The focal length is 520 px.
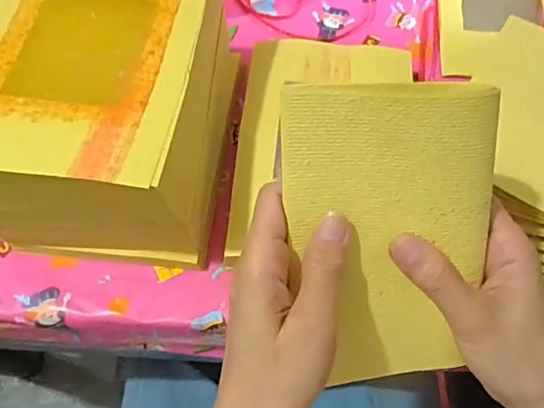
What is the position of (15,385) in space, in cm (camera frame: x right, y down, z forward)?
(-53.8, 38.2, 115.0)

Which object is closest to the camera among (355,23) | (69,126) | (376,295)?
(376,295)

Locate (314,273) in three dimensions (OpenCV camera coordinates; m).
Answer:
(0.021, 0.034, 0.249)

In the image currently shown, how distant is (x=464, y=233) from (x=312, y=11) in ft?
1.282

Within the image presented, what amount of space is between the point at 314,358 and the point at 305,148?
9.9 centimetres

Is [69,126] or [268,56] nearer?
[69,126]

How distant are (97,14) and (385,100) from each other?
27.2 centimetres

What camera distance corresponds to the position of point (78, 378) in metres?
1.212

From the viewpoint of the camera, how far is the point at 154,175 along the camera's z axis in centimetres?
33.6

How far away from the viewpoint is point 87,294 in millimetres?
447

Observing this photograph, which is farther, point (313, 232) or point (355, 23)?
point (355, 23)

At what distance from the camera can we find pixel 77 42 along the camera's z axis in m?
0.399

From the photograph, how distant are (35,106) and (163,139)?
0.308ft

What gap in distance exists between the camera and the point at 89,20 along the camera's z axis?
40.9 centimetres

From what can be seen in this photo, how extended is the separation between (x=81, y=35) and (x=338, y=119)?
246mm

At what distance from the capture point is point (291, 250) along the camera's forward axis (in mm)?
268

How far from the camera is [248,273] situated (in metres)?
0.248

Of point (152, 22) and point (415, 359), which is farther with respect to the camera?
point (152, 22)

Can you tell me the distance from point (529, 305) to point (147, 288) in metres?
0.303

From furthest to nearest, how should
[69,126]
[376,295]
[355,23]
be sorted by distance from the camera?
[355,23], [69,126], [376,295]

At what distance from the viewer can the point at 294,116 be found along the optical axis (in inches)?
9.89

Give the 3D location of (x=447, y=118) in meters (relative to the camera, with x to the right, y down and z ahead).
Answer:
(0.082, -0.040, 0.238)

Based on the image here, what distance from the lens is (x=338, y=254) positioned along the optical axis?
0.254m
